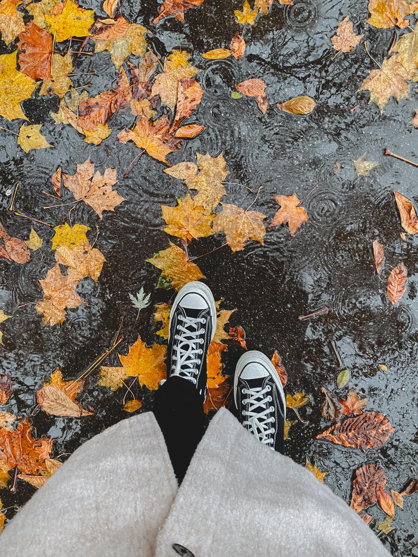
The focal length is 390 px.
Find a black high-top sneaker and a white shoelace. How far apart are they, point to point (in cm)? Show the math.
Black high-top sneaker: at (191, 334), depth ≈ 69.4 cm
White shoelace: at (188, 348), depth ≈ 69.6 cm
Gap across the image ≈ 2.6 cm
Depth gap = 69.6 - 69.4 = 0.2 cm
Straight-line distance = sqrt(gap across the image^2 + depth gap^2) = sqrt(2.6^2 + 0.2^2) = 2.6 cm
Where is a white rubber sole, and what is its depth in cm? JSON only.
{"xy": [267, 365], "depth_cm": 68.3}
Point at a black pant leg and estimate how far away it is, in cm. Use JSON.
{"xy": [179, 420], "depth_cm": 60.4}
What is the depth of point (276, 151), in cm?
67.5
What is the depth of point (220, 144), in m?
0.675
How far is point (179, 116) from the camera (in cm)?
67.1
